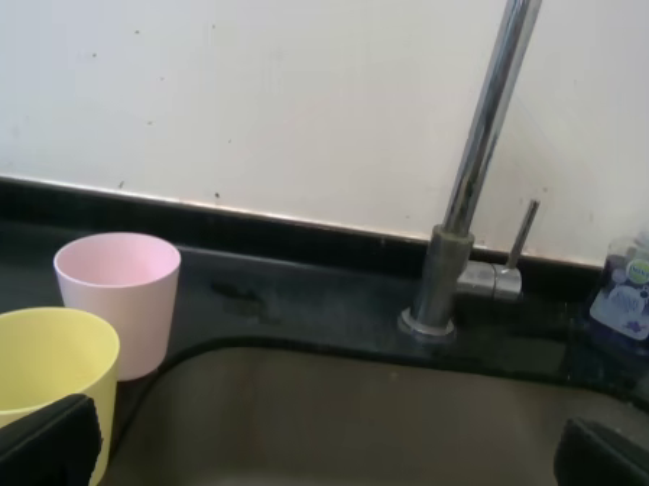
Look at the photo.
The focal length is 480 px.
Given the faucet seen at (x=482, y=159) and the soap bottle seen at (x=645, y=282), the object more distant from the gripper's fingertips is the soap bottle.
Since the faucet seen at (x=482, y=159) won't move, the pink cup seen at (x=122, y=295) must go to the right in the image to meet it.
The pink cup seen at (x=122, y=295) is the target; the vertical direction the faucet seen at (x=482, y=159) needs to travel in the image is down.
